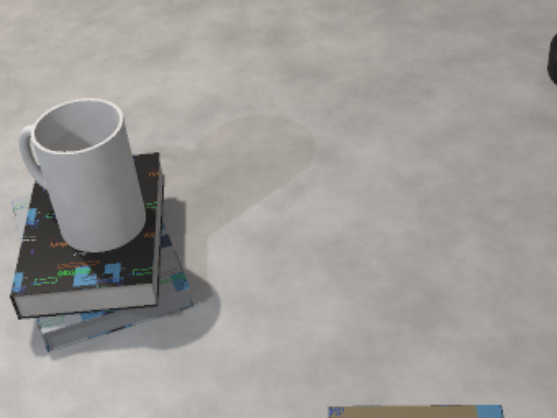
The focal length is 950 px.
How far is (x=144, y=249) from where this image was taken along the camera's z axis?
31.72 inches

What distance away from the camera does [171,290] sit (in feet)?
2.648

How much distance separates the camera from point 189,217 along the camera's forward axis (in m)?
0.914

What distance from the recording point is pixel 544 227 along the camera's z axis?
2.834 ft

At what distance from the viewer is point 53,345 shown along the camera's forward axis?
79.6 cm

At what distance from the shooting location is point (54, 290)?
2.548 feet

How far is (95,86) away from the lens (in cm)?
110.7
